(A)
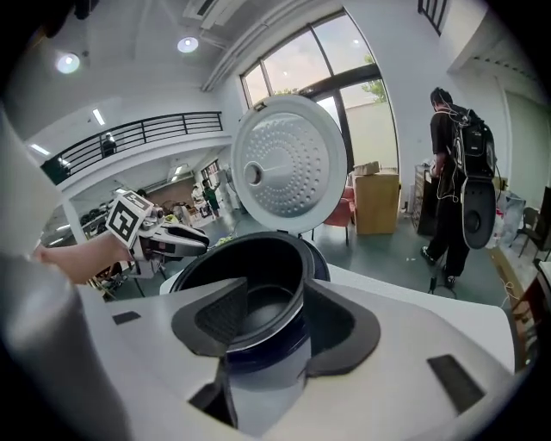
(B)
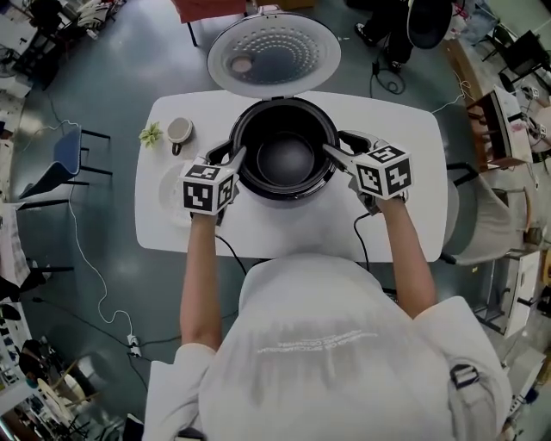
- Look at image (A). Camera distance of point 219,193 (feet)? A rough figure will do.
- Around 16 ft
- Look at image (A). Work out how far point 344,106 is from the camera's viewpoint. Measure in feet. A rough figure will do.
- Around 6 ft
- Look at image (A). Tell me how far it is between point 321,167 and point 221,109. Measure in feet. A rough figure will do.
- Around 18 ft
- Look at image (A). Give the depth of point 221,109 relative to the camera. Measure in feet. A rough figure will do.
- Around 12 ft
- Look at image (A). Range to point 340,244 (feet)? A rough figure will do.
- Around 5 ft
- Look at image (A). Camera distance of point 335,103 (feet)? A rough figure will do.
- Around 7 ft
